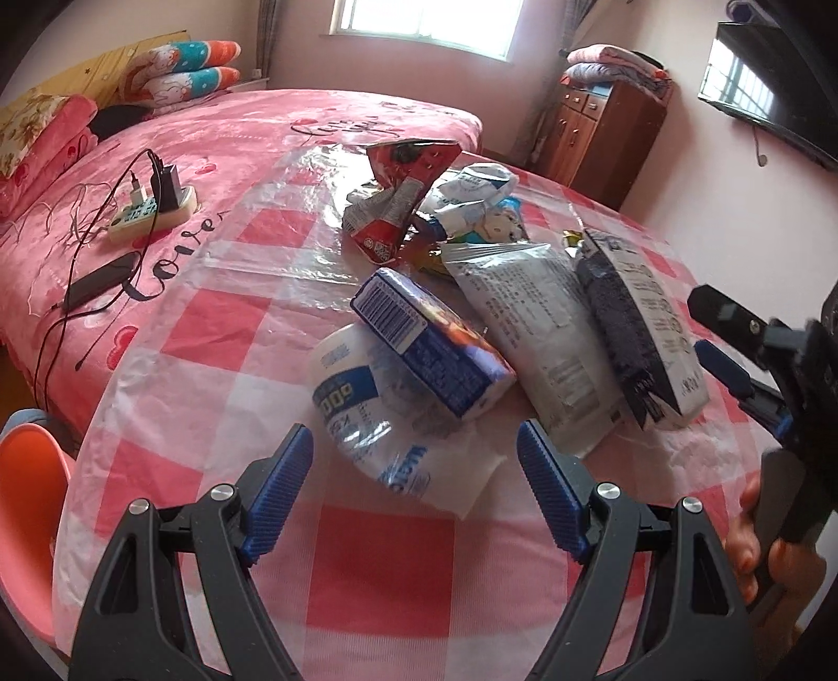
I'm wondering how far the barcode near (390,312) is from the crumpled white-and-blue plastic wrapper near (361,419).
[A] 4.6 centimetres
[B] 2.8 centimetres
A

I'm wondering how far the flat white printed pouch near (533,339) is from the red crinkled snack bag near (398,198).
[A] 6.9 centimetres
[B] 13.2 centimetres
B

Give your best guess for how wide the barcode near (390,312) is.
1.7 centimetres

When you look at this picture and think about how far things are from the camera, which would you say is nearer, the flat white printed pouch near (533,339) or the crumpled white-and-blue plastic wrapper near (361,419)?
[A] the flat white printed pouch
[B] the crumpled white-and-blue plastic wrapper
B

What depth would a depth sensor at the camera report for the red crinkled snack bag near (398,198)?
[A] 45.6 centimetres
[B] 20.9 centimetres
B

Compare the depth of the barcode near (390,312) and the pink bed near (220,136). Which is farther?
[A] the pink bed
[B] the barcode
A

